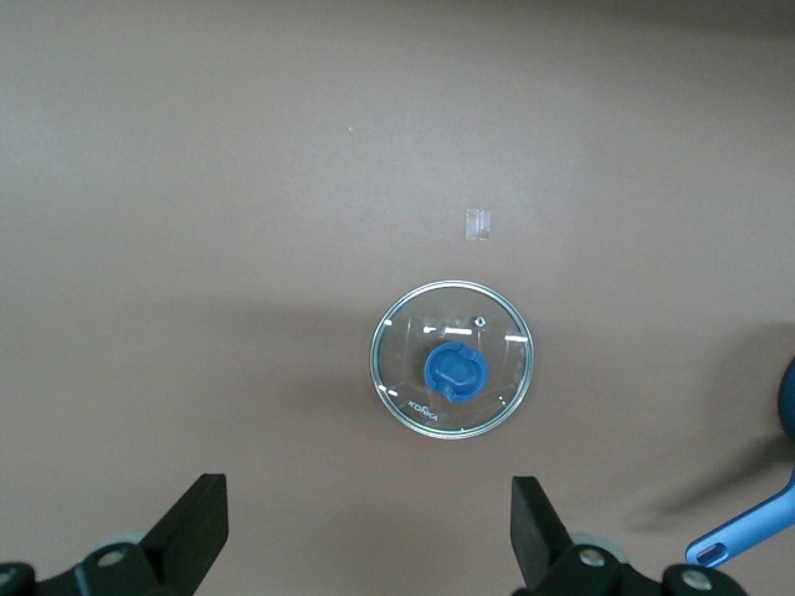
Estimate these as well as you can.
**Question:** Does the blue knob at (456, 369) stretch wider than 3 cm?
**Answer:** yes

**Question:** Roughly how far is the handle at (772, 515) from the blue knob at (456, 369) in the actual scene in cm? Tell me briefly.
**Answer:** The distance from the handle at (772, 515) to the blue knob at (456, 369) is 31.4 cm.

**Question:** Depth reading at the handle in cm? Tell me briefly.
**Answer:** Looking through the camera, the handle is about 43.5 cm away.

